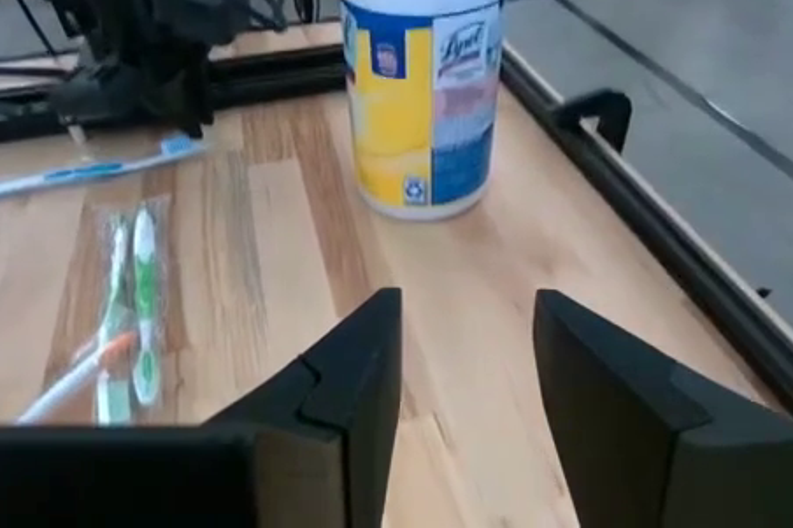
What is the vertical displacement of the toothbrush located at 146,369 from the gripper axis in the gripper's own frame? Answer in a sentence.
The TCP, moving up or down in the tool frame to center on the toothbrush located at 146,369, needs to go 14.6 centimetres down.
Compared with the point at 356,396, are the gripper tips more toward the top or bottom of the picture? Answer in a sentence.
The gripper tips are nearer the top of the picture than the point at 356,396.
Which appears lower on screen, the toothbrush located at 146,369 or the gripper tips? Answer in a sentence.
The toothbrush located at 146,369 is lower in the image.
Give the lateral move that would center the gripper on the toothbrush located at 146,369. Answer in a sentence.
Relative to the jaws, the side-to-side position of the toothbrush located at 146,369 is 16.7 centimetres to the left.
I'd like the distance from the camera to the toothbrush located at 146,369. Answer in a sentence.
The scene depth at the toothbrush located at 146,369 is 33.2 centimetres.
